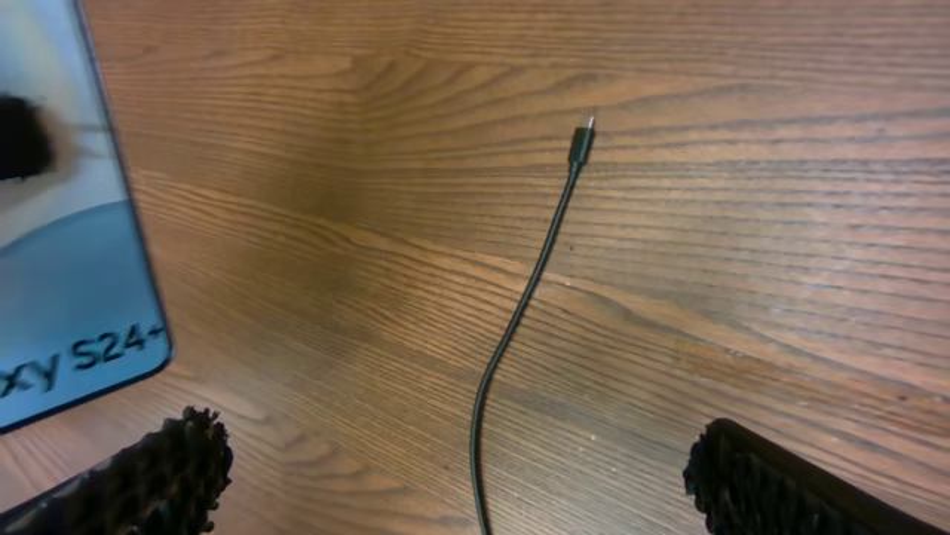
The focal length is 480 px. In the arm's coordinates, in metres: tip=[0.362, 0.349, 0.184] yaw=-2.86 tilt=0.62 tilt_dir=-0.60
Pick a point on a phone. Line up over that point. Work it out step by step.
Phone: at (83, 326)
Spot straight below the gripper: (613, 342)
Error right in the image ≈ -0.122 m
Error up in the image ≈ 0.017 m
Image right, in the arm's axes = (cos(yaw), sin(yaw)) = (cos(-2.86), sin(-2.86)) = (-0.961, -0.278)
Image up, in the arm's axes = (-sin(yaw), cos(yaw)) = (0.278, -0.961)
Move = error right · image right + error up · image up = -0.122 · (-0.961, -0.278) + 0.017 · (0.278, -0.961) = (0.122, 0.018) m
New position = tip + move = (0.362, 0.349) + (0.122, 0.018) = (0.484, 0.367) m
Length of the move = √(0.122² + 0.018²) = 0.123 m
Lined up before moving (within 0.02 m)? 0.123 ≥ 0.02, so no
